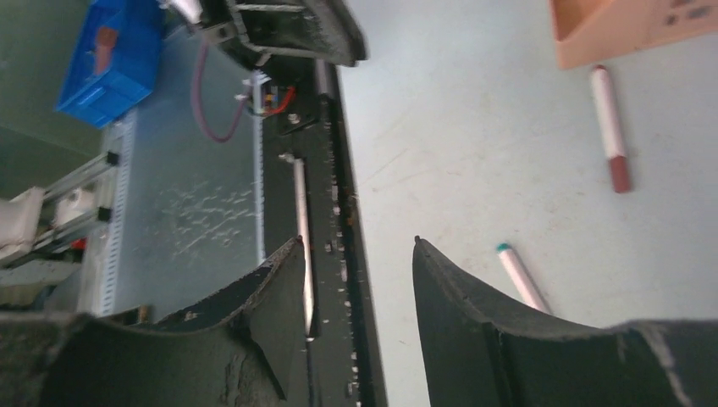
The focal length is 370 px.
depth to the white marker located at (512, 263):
32.9 centimetres.
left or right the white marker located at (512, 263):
Right.
